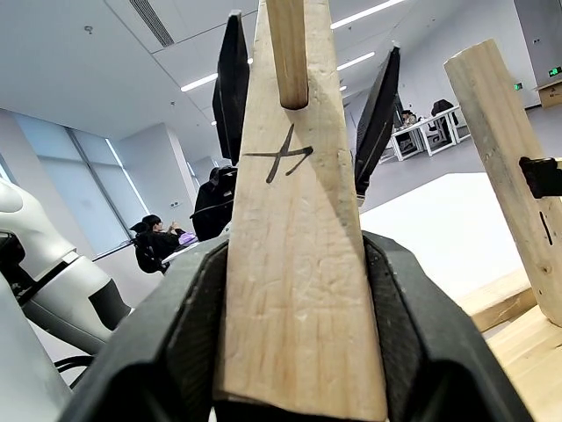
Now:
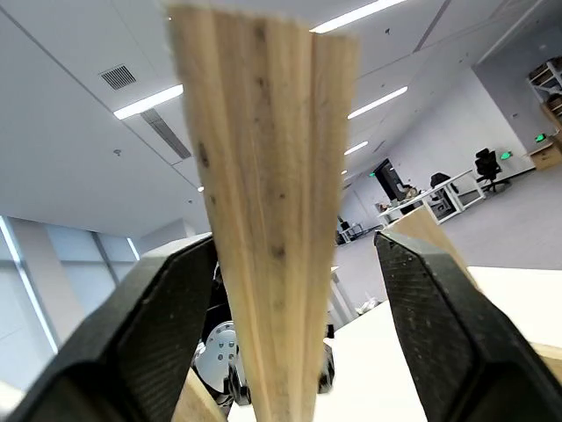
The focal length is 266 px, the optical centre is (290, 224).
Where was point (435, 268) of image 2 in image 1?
on the gripper
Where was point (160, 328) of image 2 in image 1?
on the gripper
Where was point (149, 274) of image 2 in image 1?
on the gripper
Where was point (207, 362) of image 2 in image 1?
hidden
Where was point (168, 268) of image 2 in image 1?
on the gripper
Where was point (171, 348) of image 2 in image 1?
on the gripper
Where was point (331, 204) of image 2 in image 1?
moved
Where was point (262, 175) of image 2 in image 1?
moved
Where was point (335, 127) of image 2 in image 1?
moved
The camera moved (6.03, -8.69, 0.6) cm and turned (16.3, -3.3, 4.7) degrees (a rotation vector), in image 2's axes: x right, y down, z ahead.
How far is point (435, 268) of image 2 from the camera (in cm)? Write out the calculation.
Match in image 1: it moves with the camera, so can't triangulate
Depth ~ 6.5 cm
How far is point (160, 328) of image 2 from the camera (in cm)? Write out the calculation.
Match in image 1: it moves with the camera, so can't triangulate
Depth ~ 6.4 cm
